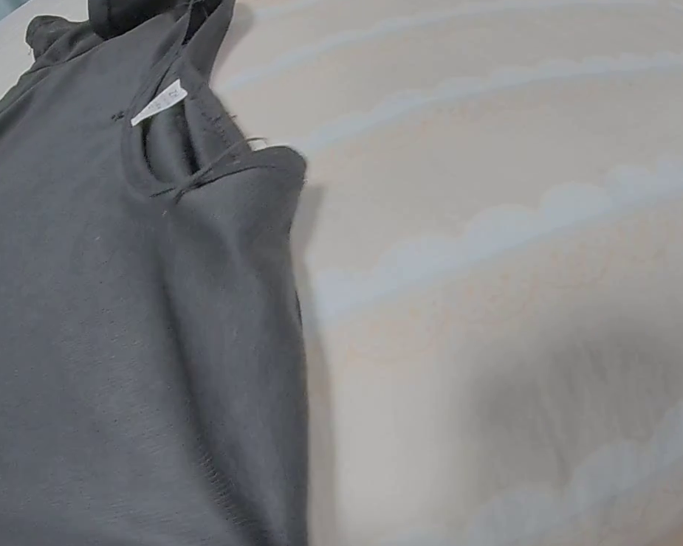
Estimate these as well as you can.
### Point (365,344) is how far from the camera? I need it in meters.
0.109 meters

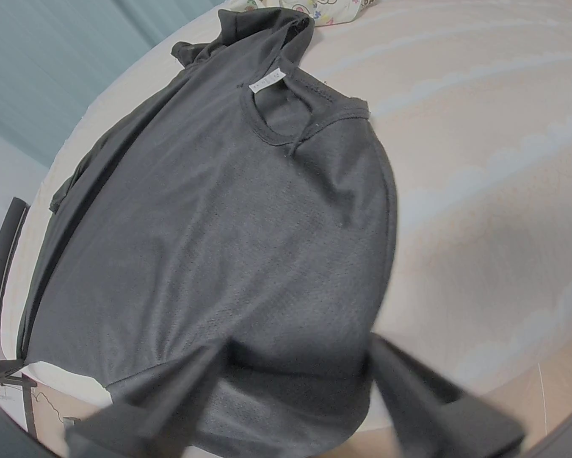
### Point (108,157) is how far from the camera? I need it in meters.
0.271 meters

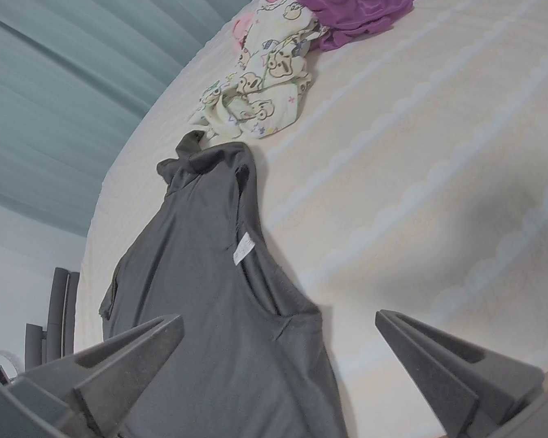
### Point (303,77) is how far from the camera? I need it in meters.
0.250 meters

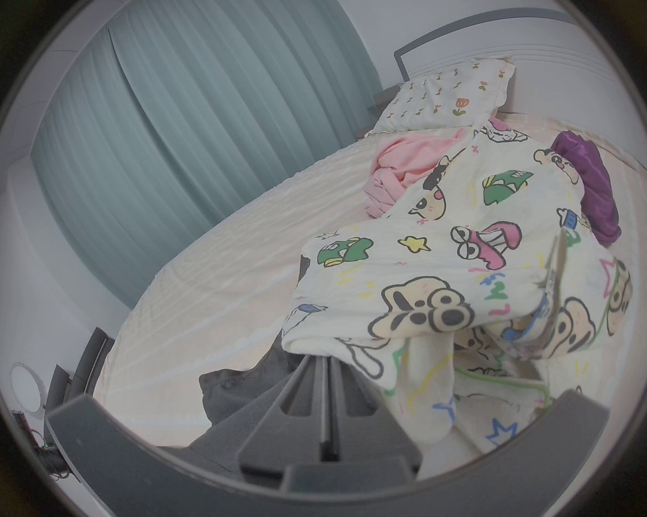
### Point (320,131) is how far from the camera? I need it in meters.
1.054 meters

